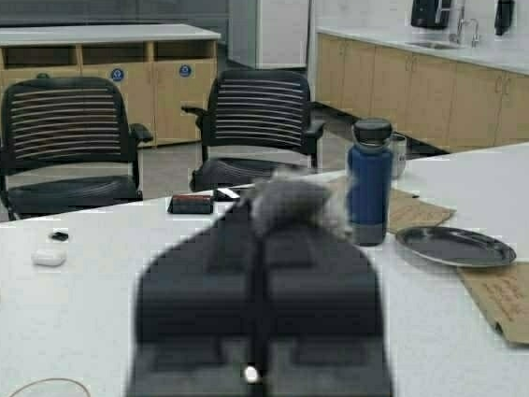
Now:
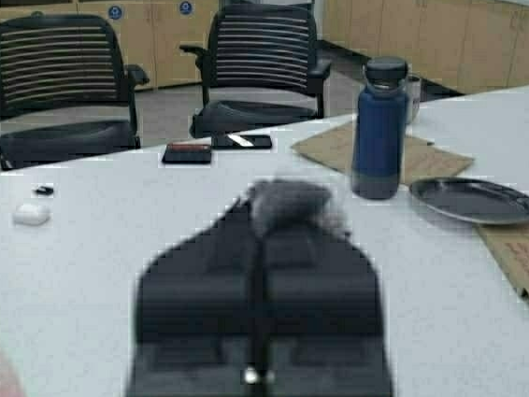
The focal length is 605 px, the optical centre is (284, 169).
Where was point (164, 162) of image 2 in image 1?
[169, 212]
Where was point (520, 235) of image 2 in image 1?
[496, 278]
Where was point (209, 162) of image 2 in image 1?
[210, 213]
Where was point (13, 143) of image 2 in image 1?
[21, 195]
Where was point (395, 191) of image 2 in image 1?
[382, 239]
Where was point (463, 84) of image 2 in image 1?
[448, 144]
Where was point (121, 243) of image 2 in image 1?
[132, 282]
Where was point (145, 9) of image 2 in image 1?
[146, 72]
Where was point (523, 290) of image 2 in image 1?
[497, 324]
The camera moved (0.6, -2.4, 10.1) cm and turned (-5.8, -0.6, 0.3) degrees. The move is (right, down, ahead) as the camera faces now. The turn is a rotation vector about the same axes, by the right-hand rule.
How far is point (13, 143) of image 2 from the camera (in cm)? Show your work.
Same point in image 1: (21, 195)
Lens distortion: small
With the camera's turn undone = (21, 195) rotated by (5.8, 0.6, -0.3) degrees = (28, 135)
Disparity in x = 28 - 13 = 15 px
Pixels from centre = 28 - 284 = -256 px
Depth = (focal length · move right - pixels from centre · move ahead) / disparity = (605 · 0.6 - (-256) · 10.1) / 15 = (363 - (-2585.6)) / 15 = 2948.6 / 15 = 196.6 cm
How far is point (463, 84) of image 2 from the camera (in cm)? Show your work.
Same point in image 1: (448, 144)
Lens distortion: small
With the camera's turn undone = (448, 144) rotated by (5.8, 0.6, -0.3) degrees = (456, 81)
Disparity in x = 456 - 463 = -7 px, too small to triangulate
Depth ≈ 381.0 cm
